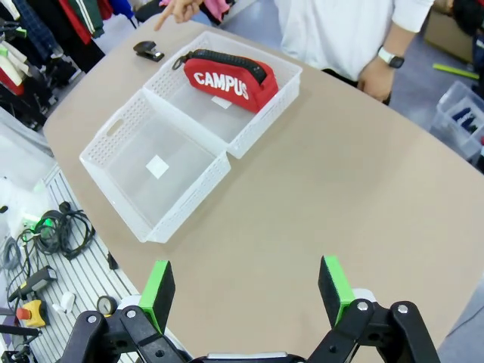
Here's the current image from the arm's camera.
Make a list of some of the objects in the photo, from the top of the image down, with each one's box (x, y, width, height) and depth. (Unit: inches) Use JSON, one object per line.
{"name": "cardboard box", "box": [424, 10, 48, 53], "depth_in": 54.0}
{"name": "white plastic basket", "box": [144, 32, 158, 126], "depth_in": 21.7}
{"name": "black stapler", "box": [133, 41, 32, 21], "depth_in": 26.7}
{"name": "wristwatch", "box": [378, 46, 27, 23], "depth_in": 19.6}
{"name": "red pencil case", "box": [172, 49, 106, 64], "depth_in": 19.5}
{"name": "clear plastic bin", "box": [430, 82, 54, 77], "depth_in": 50.2}
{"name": "white plastic basket", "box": [80, 90, 150, 153], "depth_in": 22.8}

